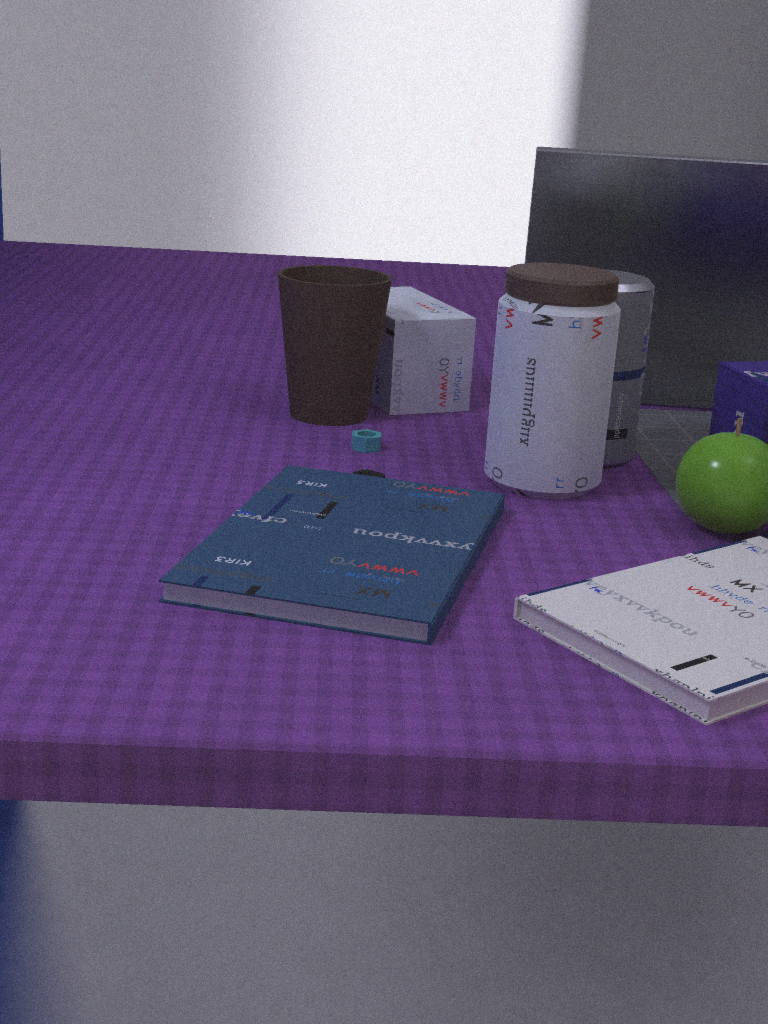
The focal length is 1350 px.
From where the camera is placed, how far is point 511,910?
1.639 meters

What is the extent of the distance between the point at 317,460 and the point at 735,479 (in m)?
0.268

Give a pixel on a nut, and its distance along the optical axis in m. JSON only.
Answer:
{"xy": [366, 441], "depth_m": 0.888}

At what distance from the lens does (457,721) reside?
0.549 m

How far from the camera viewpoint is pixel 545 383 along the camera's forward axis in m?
0.793

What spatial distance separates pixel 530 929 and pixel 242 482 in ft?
3.198

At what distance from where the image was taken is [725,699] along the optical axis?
563 millimetres

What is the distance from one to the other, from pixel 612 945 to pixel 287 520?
3.431 feet

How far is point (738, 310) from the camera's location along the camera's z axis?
3.281 feet

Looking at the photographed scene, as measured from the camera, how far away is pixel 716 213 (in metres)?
0.961

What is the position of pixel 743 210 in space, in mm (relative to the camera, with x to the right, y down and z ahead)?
(256, -215, 959)

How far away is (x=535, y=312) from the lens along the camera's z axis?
2.571 feet

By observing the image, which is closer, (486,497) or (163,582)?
(163,582)

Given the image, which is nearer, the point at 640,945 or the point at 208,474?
the point at 208,474

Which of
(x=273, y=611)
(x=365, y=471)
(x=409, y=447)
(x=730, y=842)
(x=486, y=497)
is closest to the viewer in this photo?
(x=273, y=611)

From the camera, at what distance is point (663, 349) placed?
40.20 inches

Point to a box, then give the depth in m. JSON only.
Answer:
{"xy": [423, 356], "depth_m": 0.974}

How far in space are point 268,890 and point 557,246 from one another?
3.194 feet

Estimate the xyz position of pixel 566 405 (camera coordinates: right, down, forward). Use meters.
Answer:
(0.108, -0.063, 0.797)
